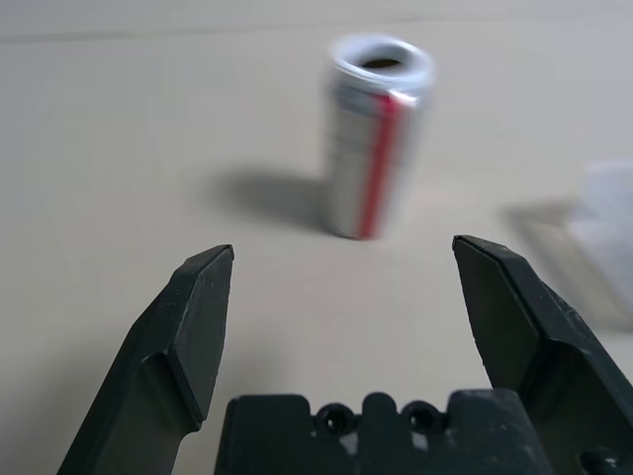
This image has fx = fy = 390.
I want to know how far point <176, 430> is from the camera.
8.4 centimeters.
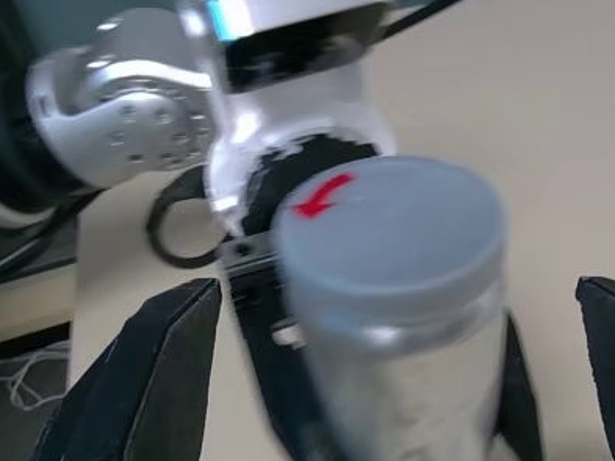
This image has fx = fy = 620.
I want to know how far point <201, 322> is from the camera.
11.4 centimeters.
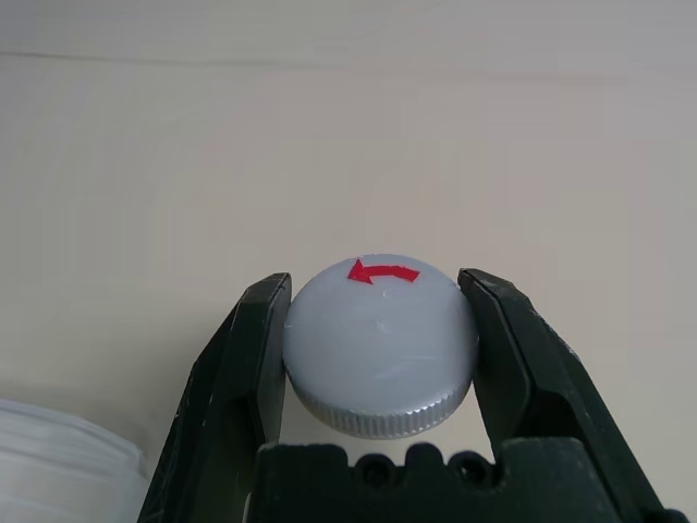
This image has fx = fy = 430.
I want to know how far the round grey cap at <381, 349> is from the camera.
10.1 centimeters.
